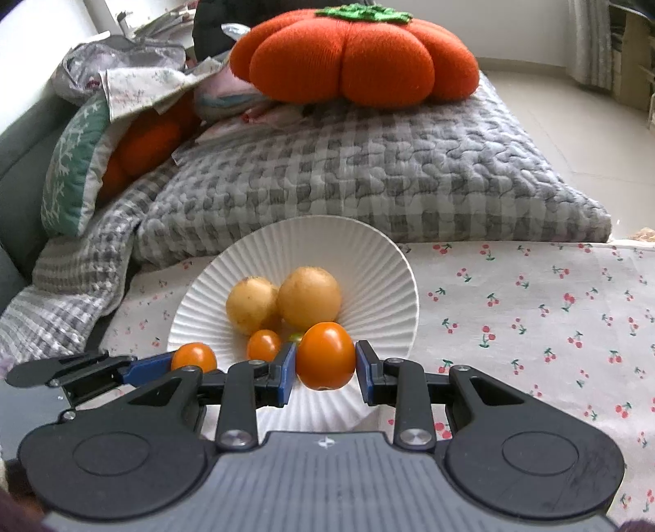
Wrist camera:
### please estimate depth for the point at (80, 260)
~0.40 meters

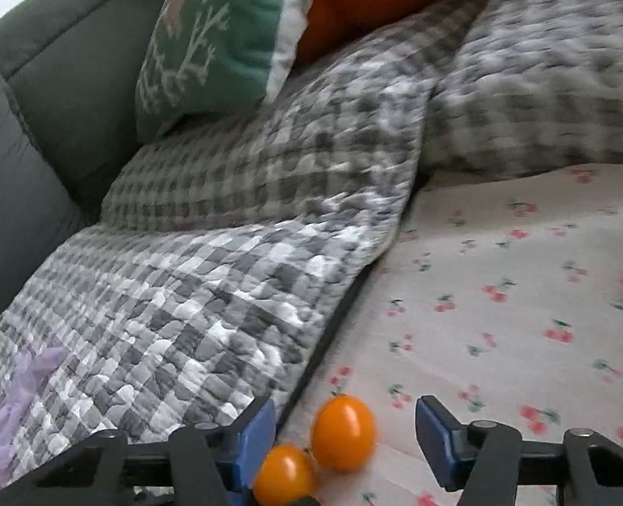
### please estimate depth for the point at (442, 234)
~0.28 meters

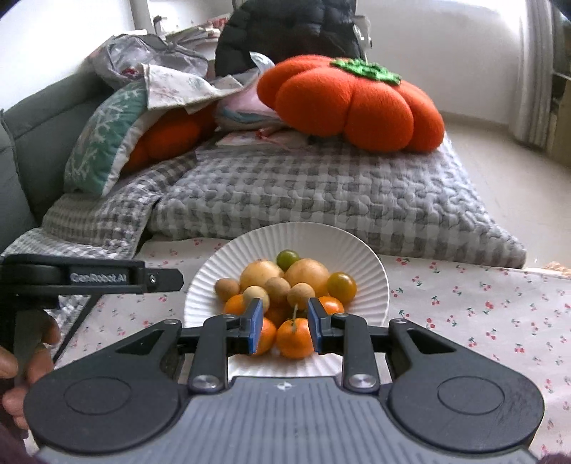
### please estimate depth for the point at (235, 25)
~0.85 meters

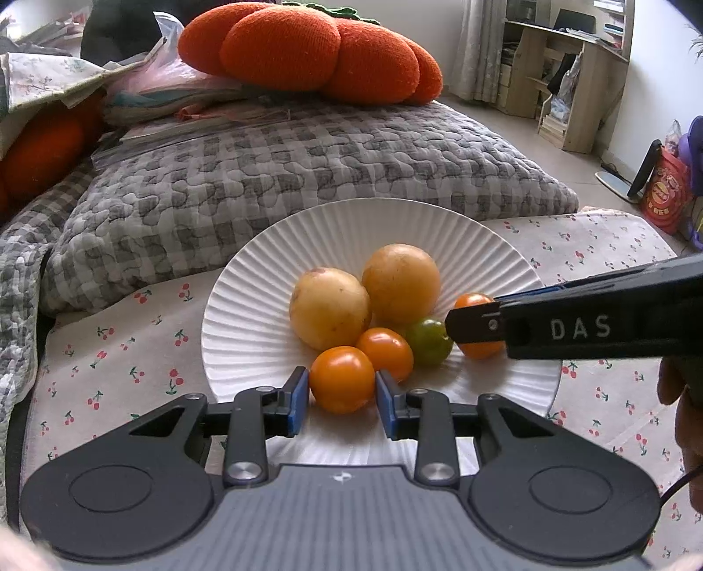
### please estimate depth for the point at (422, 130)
~0.30 meters

